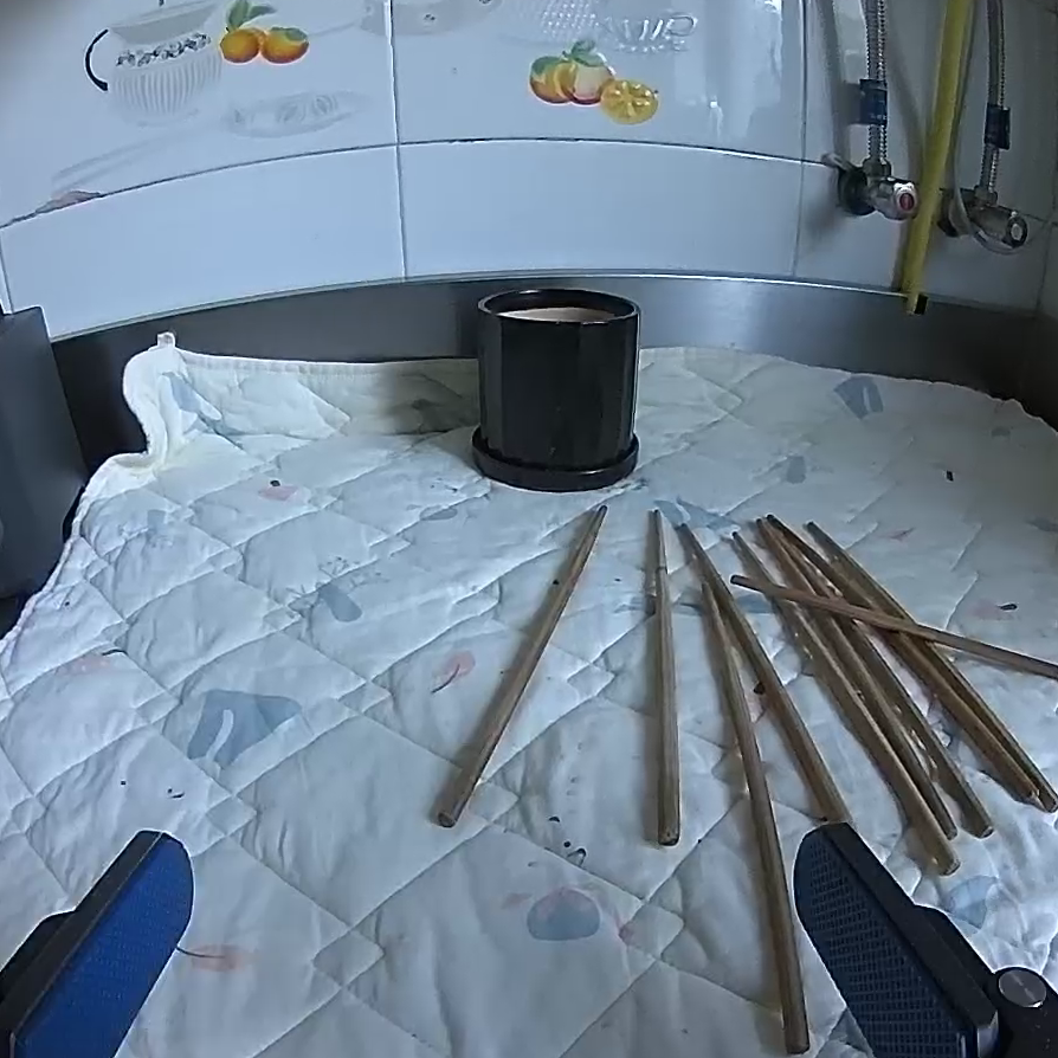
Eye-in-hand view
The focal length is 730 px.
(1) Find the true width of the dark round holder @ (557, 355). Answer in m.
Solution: Something like 0.10 meters.
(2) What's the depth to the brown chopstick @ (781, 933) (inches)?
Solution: Looks like 8 inches.
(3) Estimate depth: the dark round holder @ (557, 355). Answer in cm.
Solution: Approximately 40 centimeters.
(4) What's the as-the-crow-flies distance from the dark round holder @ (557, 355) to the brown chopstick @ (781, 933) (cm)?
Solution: Roughly 33 centimeters in a straight line.
